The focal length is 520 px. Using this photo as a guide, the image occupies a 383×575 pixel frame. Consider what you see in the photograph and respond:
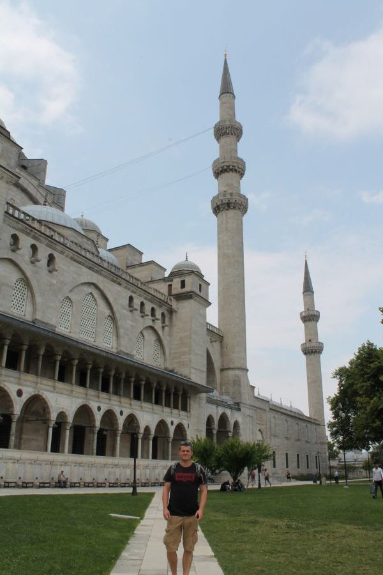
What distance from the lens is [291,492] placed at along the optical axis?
1017 inches

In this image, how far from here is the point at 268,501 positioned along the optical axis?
60.2ft

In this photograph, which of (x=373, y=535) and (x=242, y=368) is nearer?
(x=373, y=535)

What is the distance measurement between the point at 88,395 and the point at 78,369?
2.69 metres

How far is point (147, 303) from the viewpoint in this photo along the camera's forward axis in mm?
37750

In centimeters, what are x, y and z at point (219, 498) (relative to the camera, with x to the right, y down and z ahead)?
(107, 796, 1948)

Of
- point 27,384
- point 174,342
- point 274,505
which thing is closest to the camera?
point 274,505

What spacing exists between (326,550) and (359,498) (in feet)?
43.8

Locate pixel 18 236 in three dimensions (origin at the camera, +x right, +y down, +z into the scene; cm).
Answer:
(-875, -260, 2616)

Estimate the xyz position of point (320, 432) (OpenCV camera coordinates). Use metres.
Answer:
(17.66, 19.75, 70.50)

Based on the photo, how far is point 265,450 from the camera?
88.3ft

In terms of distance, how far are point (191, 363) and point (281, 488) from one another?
11.4 m

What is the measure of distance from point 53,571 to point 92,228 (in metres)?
41.8

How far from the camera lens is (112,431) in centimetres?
3147

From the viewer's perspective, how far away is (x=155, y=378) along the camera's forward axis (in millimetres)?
34000

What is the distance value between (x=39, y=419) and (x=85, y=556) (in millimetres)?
18686

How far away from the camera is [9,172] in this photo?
80.3ft

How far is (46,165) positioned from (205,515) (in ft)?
112

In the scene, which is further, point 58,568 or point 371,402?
point 371,402

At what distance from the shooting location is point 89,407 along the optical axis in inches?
1091

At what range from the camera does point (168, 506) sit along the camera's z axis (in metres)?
5.87

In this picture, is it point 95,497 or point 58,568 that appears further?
point 95,497

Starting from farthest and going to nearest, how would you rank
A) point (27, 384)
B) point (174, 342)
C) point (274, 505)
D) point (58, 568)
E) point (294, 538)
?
point (174, 342), point (27, 384), point (274, 505), point (294, 538), point (58, 568)
